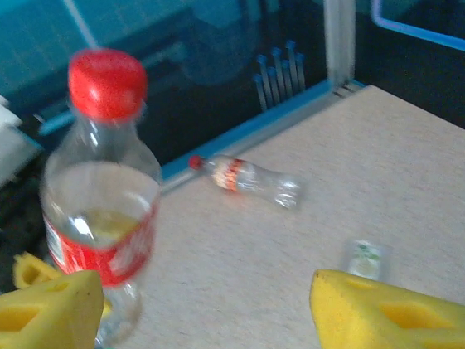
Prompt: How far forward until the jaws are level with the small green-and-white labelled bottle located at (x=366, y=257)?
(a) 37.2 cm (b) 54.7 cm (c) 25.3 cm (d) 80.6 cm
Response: (c)

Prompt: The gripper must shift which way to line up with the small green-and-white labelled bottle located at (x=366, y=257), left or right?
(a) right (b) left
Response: (a)

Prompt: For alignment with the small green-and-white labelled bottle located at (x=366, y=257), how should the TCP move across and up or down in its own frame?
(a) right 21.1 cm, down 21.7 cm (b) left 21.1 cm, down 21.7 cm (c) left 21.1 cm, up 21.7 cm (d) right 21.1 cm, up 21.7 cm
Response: (a)

